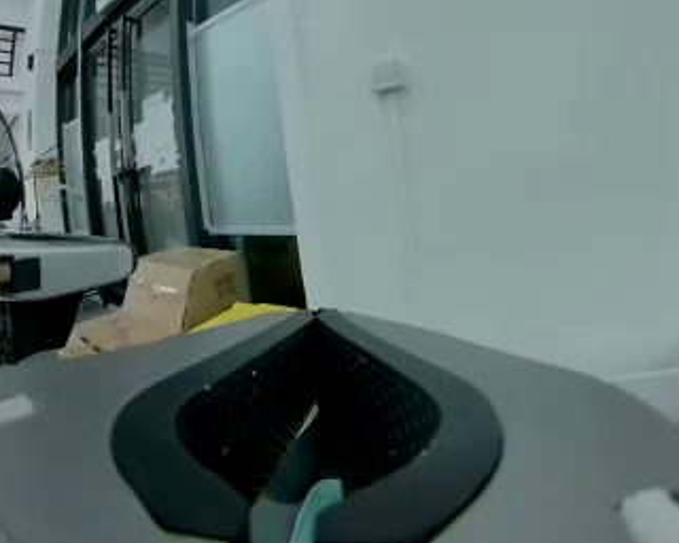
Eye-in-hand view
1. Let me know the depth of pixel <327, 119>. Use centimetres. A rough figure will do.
Roughly 87 centimetres.
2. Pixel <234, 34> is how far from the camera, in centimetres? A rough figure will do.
Roughly 128 centimetres.
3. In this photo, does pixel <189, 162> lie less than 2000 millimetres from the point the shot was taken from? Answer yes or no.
Yes.
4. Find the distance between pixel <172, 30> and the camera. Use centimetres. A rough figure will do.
Roughly 137 centimetres.
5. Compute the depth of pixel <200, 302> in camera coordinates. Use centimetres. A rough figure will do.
Roughly 121 centimetres.
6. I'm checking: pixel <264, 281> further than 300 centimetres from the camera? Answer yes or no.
No.
